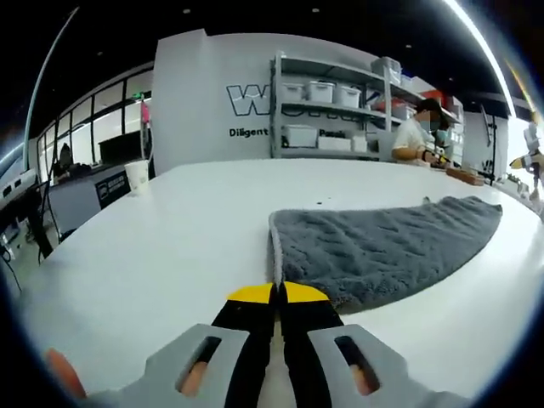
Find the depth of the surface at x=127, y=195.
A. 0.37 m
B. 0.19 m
A.
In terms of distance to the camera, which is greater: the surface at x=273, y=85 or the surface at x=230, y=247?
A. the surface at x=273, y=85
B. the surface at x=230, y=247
A.
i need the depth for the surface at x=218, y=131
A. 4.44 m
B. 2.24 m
B.
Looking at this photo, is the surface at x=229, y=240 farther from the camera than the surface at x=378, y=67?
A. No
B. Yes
A.
